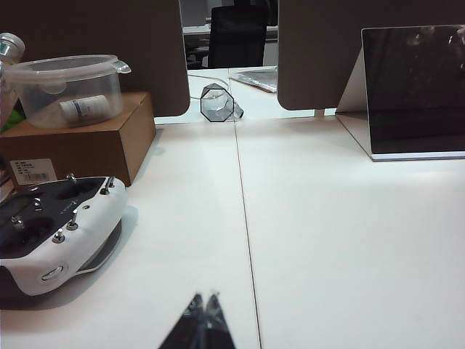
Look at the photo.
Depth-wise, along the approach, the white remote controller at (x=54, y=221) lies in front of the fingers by 19.8 centimetres.
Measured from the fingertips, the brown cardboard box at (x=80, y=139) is 43.2 centimetres away.
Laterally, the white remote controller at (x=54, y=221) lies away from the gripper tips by 17.4 centimetres left.
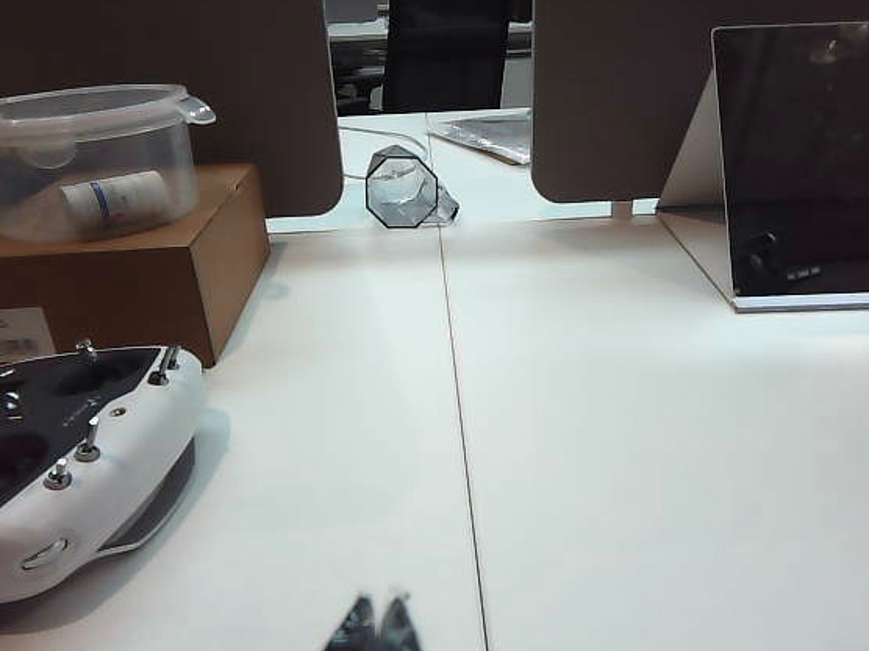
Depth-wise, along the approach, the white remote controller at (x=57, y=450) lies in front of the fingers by 18.9 centimetres.
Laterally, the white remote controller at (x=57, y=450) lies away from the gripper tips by 16.8 centimetres left.
